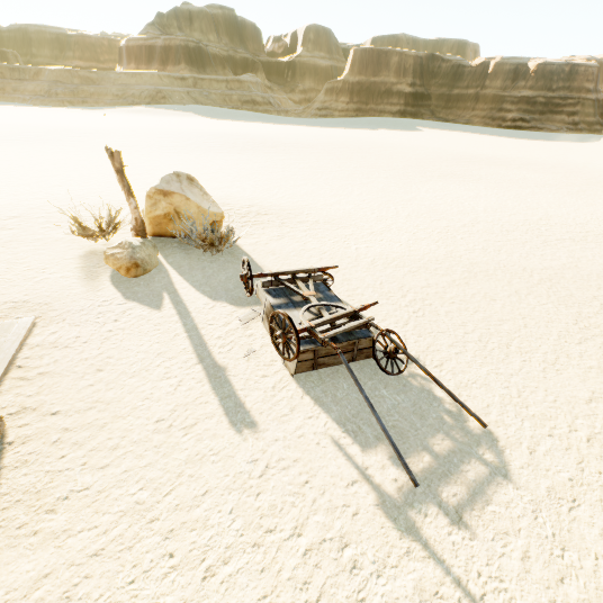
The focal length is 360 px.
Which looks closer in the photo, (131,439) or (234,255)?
(131,439)

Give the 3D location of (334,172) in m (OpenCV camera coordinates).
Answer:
(1.96, -7.53, 21.13)

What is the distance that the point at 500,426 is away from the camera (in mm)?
4468

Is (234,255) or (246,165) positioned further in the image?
(246,165)

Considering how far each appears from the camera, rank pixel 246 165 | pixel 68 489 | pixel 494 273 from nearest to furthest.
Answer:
1. pixel 68 489
2. pixel 494 273
3. pixel 246 165

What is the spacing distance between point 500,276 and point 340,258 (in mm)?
3896

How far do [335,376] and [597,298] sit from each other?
6.61 meters

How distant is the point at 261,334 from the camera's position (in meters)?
6.09

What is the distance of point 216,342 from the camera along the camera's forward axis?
5.85m

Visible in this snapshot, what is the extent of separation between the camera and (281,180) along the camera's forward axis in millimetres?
18316

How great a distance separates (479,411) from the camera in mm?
4698

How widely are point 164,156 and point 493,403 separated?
2475cm

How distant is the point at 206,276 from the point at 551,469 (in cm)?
684

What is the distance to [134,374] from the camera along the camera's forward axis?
5112mm

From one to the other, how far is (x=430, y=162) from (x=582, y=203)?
12538 mm

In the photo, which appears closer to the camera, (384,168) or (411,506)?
(411,506)

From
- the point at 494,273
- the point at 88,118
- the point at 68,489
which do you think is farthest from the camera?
the point at 88,118

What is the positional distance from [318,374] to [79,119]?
6353 cm

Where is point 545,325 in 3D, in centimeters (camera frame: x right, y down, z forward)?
(458, 45, 669)

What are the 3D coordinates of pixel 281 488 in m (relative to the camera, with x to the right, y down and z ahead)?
(-0.20, 1.91, 3.65)

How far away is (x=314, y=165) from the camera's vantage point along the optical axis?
23132 millimetres

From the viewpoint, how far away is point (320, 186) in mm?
17450

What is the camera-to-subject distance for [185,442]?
4115mm
